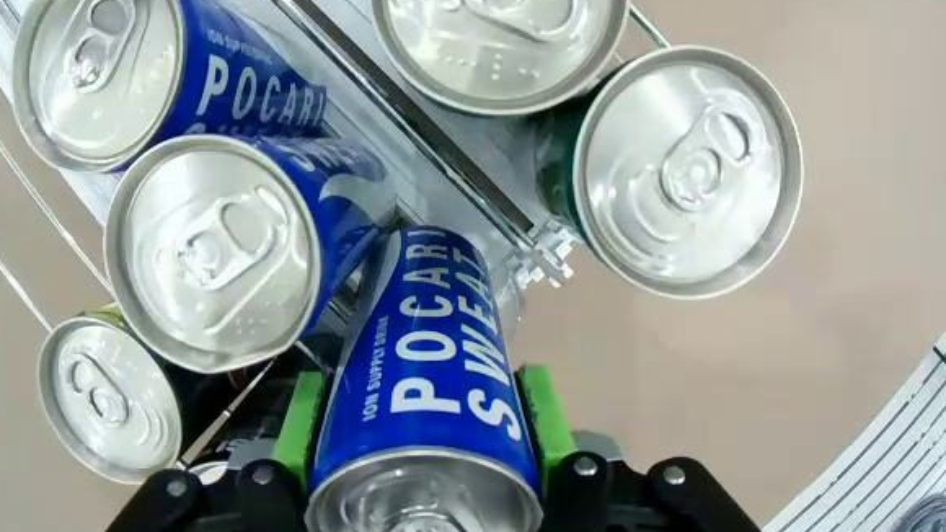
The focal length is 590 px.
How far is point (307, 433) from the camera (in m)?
0.118
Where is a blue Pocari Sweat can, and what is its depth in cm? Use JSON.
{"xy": [426, 472], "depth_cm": 9.8}
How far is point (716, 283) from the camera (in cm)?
11.5
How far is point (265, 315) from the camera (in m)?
0.120
